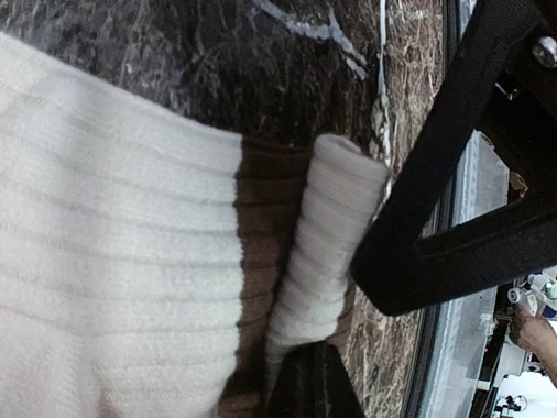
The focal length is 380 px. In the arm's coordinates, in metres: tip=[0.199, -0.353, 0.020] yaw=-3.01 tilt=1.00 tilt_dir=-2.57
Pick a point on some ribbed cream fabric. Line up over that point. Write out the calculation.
Ribbed cream fabric: at (107, 274)
Spot straight below the gripper: (294, 354)
Offset right in the image ≈ -0.049 m
Offset up in the image ≈ 0.037 m
Image right, in the arm's axes = (cos(yaw), sin(yaw)) = (cos(-3.01), sin(-3.01)) = (-0.991, -0.131)
Image up, in the arm's axes = (-sin(yaw), cos(yaw)) = (0.131, -0.991)
Move = offset right × image right + offset up × image up = -0.049 × (-0.991, -0.131) + 0.037 × (0.131, -0.991) = (0.053, -0.030) m
New position = tip + move = (0.199, -0.353) + (0.053, -0.030) = (0.252, -0.383) m
Distance to move = √(0.053² + (-0.030)²) = 0.061 m
Lined up already (within 0.02 m)? 0.061 ≥ 0.02, so no
